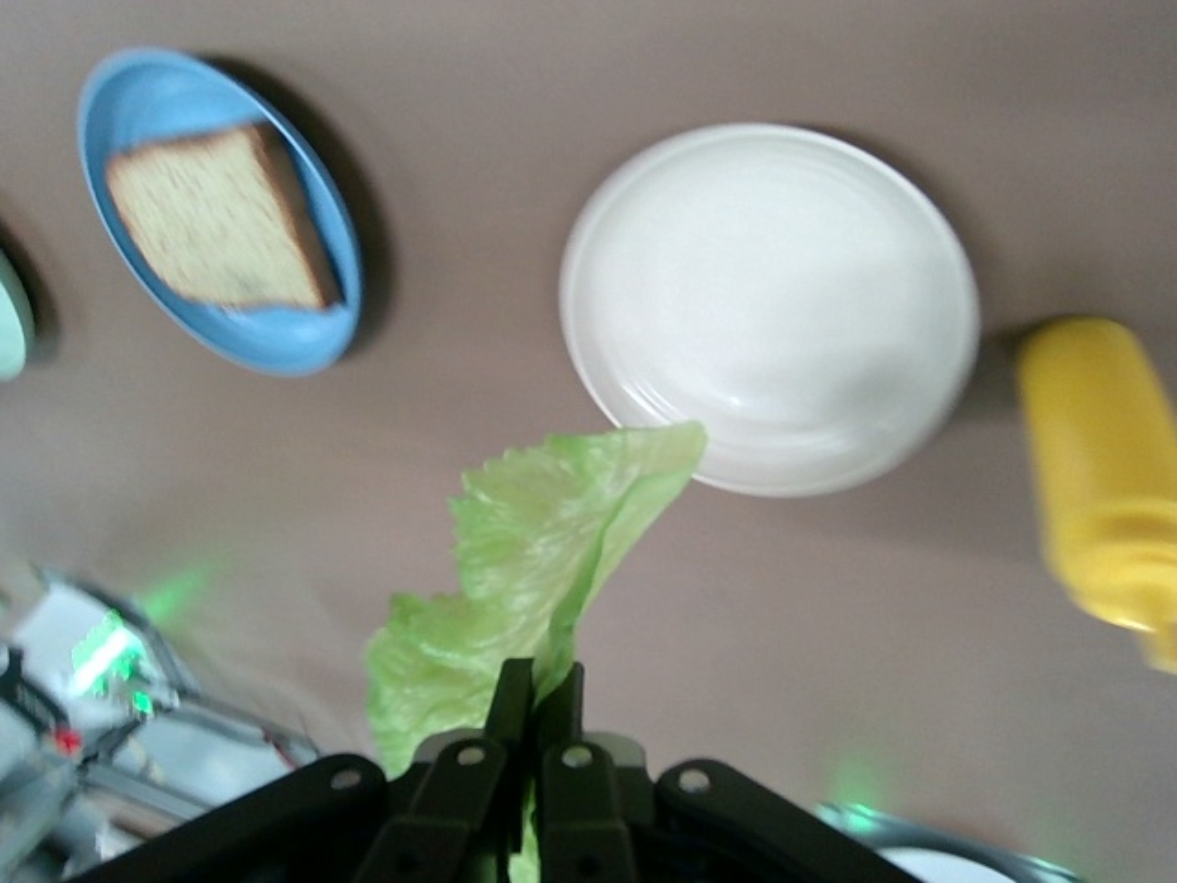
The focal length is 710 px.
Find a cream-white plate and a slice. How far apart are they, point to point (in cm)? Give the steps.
Cream-white plate: pixel (775, 304), depth ≈ 36.0 cm
Slice: pixel (217, 217), depth ≈ 42.1 cm
Difference across the image ≈ 32.2 cm
Depth difference = 42.1 - 36.0 = 6.1 cm
Straight-line distance = √(difference across the image² + depth difference²) = √(32.2² + 6.1²) = 32.8 cm
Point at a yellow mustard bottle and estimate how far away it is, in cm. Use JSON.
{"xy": [1100, 484], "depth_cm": 23.2}
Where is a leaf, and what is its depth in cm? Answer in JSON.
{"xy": [543, 550], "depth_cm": 15.6}
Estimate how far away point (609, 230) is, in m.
0.354
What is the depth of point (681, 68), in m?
0.316
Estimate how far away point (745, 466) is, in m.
0.409
